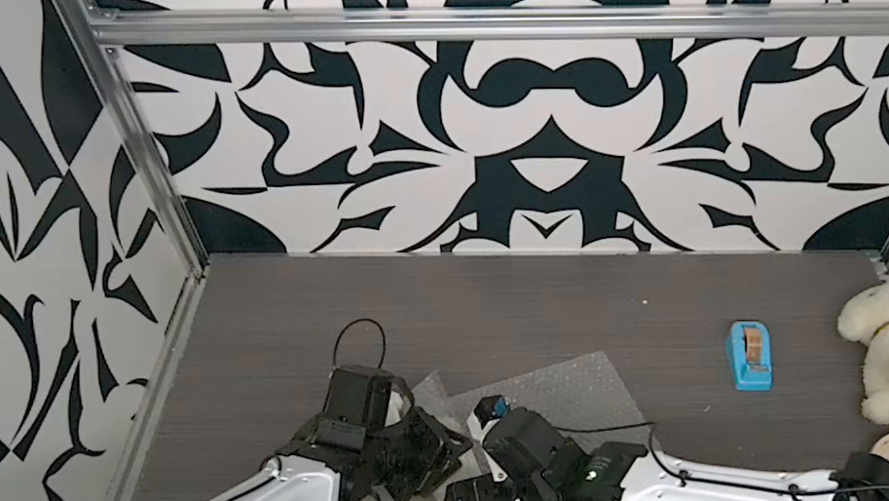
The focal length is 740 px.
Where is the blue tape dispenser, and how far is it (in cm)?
(751, 342), 106.4 cm
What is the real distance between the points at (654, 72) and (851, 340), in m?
0.49
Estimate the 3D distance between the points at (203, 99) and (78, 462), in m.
0.52
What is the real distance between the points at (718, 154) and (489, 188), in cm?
35.6
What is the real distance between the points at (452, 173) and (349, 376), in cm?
51.3
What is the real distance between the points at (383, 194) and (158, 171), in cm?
33.3
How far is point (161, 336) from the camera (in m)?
1.19
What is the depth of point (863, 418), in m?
1.01
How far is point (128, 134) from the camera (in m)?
1.05
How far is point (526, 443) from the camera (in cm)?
67.6
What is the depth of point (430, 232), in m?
1.24
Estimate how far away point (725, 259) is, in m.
1.24
